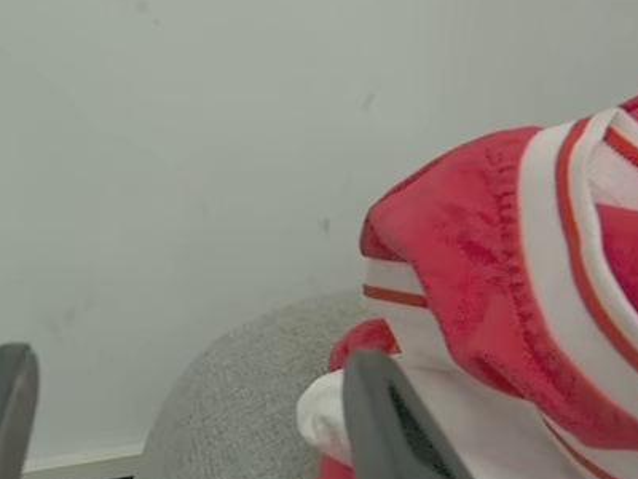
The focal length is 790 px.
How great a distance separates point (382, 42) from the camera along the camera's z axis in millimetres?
532

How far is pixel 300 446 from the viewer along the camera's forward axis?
247mm

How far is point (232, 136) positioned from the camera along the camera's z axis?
53.0 centimetres

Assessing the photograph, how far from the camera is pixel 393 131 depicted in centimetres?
56.2

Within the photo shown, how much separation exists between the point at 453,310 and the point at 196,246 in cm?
39.8

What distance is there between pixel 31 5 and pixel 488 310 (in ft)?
1.266

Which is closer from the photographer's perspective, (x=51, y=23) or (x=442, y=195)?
(x=442, y=195)

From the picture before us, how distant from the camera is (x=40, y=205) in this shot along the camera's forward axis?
0.509 m

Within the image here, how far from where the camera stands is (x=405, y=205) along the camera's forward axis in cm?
20.1

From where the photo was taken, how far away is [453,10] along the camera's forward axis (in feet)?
1.762

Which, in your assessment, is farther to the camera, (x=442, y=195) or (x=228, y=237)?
(x=228, y=237)

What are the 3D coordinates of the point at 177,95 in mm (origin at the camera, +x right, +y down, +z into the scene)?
(-92, -93, 507)

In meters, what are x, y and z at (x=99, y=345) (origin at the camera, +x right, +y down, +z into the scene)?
(-0.165, 0.079, 0.567)

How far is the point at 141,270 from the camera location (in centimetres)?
55.1

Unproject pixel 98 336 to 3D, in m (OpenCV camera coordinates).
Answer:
(-0.165, 0.071, 0.563)

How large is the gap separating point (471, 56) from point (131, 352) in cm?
31.7

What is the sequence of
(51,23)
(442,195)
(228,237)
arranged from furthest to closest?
(228,237)
(51,23)
(442,195)

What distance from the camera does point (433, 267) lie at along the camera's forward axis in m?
0.183

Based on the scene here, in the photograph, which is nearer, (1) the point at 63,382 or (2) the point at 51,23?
(2) the point at 51,23

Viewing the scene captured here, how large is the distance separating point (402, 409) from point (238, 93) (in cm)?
44.1

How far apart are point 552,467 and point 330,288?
0.426 meters

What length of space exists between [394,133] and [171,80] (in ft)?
0.524

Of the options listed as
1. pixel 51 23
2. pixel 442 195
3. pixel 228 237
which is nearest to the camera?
pixel 442 195
